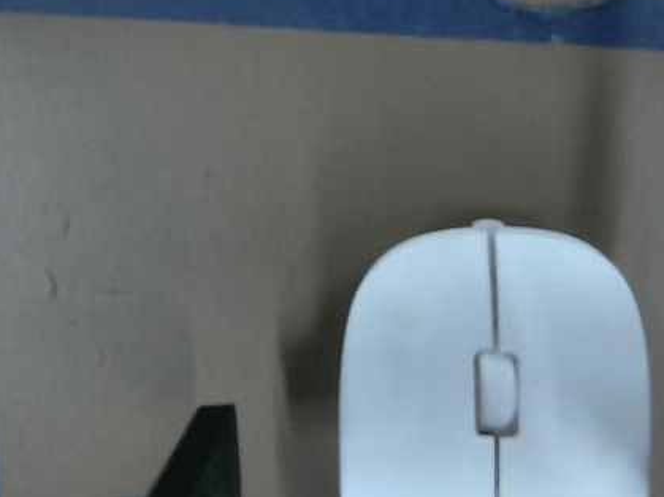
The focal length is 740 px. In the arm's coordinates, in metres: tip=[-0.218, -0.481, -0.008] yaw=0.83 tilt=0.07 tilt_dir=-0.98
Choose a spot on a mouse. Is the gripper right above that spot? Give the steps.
Mouse: at (496, 361)
Spot straight below the gripper: (456, 416)
Gap right in the image ≈ 0.006 m
Gap up in the image ≈ 0.026 m
Image right, in the arm's axes = (cos(yaw), sin(yaw)) = (cos(0.83), sin(0.83)) = (0.675, 0.738)
Image up, in the arm's axes = (-sin(yaw), cos(yaw)) = (-0.738, 0.675)
Move = gap right × image right + gap up × image up = 0.006 × (0.675, 0.738) + 0.026 × (-0.738, 0.675) = (-0.015, 0.022) m
New position = tip + move = (-0.218, -0.481) + (-0.015, 0.022) = (-0.233, -0.459) m
Distance to move = √((-0.015)² + 0.022²) = 0.027 m
Lined up (within 0.02 m)? 0.027 ≥ 0.02, so no
